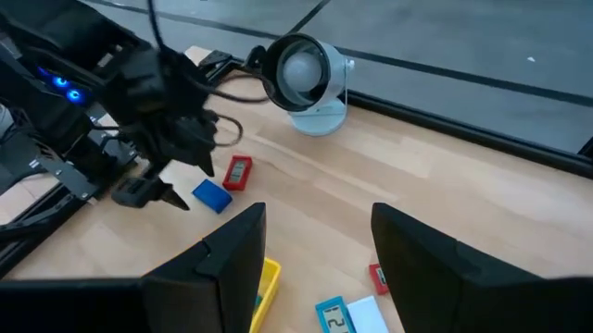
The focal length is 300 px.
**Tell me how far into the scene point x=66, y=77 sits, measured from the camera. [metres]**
That's 0.308 metres.

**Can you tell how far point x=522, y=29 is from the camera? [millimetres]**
Around 1906 millimetres.

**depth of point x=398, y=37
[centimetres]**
209.4 centimetres, roughly.

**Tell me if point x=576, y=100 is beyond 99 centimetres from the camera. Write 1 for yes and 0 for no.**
1

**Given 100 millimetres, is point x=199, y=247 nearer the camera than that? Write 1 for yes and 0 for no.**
1

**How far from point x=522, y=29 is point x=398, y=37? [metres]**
Roughly 0.753 metres.

